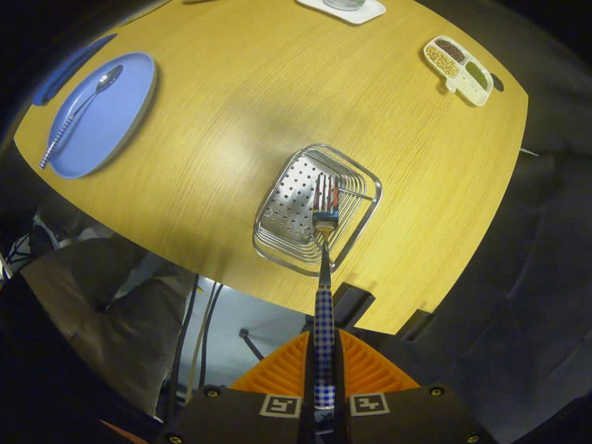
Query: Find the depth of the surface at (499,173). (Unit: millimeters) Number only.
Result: 284
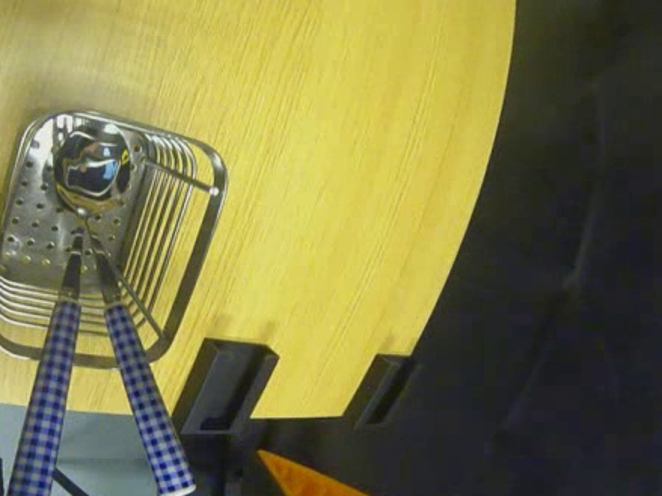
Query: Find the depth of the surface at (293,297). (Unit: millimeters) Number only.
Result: 335
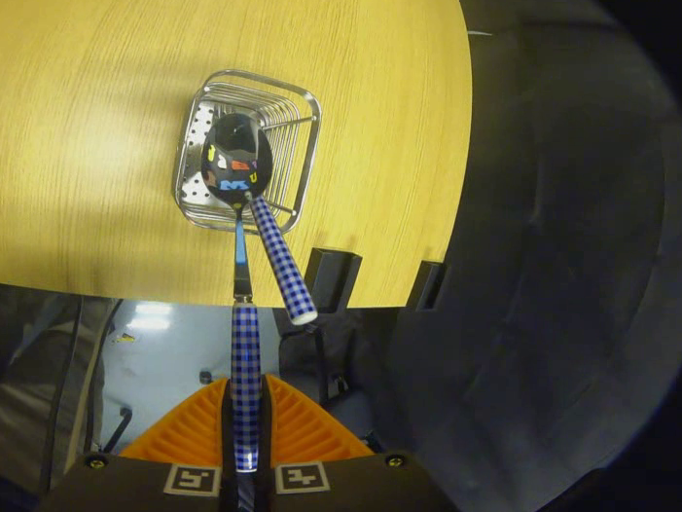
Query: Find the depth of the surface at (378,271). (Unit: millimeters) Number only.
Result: 366
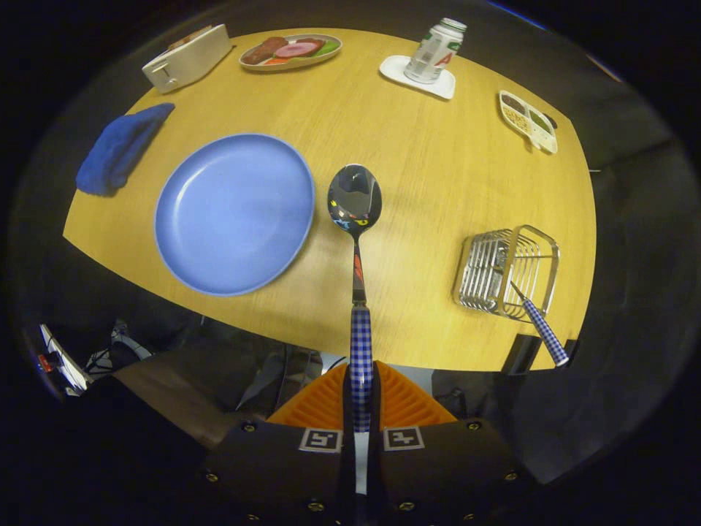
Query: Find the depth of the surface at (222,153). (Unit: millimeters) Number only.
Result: 230
